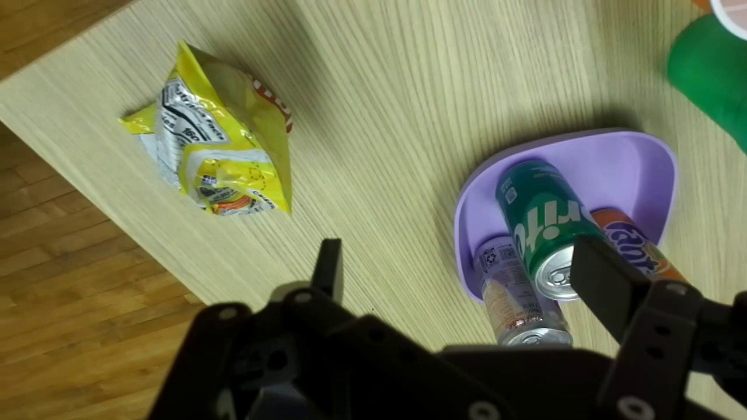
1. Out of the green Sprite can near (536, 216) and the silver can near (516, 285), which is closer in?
the green Sprite can
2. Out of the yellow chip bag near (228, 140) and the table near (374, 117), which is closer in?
the yellow chip bag
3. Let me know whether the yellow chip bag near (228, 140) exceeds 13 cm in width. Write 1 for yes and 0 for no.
0
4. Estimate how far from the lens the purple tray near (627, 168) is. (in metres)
approx. 0.359 m
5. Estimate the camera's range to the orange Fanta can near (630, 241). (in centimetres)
approx. 34.9 cm
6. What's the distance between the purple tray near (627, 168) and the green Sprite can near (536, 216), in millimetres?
approx. 117 mm
